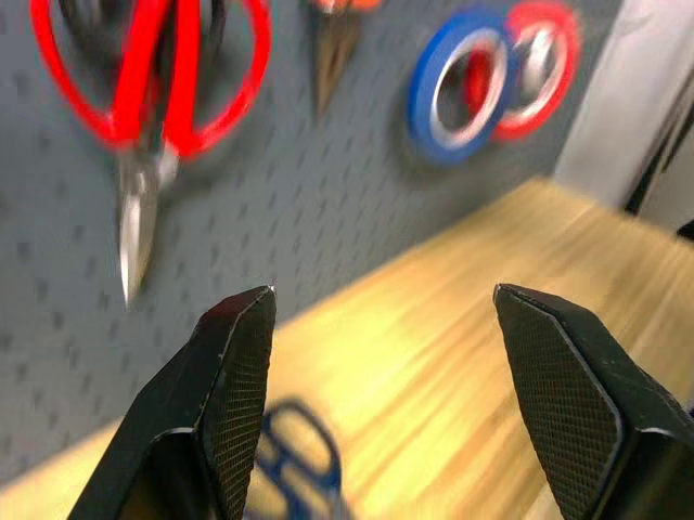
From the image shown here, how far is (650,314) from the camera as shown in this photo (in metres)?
0.43

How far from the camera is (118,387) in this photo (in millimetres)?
291

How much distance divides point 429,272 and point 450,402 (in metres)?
0.16

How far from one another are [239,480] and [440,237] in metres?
0.46

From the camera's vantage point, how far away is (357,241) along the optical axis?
39.7 centimetres

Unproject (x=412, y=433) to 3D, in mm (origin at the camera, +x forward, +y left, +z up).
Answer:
(308, -48, -125)

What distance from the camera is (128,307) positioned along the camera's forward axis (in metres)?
0.26

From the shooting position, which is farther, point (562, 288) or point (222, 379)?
point (562, 288)

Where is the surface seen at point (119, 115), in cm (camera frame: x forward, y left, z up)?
(17.7, 9.5, 6.1)

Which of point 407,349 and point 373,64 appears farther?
point 407,349

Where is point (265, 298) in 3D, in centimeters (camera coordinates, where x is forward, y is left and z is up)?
(9.6, 1.8, -0.8)

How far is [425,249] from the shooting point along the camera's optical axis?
48.2 cm

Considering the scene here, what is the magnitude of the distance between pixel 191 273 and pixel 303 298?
12.3 cm

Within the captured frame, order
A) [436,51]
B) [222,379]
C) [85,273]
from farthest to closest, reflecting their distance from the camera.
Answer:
[436,51] > [85,273] > [222,379]

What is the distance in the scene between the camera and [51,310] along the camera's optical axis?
0.746 ft

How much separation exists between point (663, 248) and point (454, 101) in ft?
1.22

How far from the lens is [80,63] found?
167 mm

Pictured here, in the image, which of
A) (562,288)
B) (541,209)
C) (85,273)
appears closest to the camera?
(85,273)

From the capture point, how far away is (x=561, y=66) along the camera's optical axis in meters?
0.39

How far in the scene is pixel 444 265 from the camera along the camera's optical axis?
0.46m

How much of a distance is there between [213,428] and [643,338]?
0.46m

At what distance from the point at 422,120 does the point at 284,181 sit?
0.11 metres
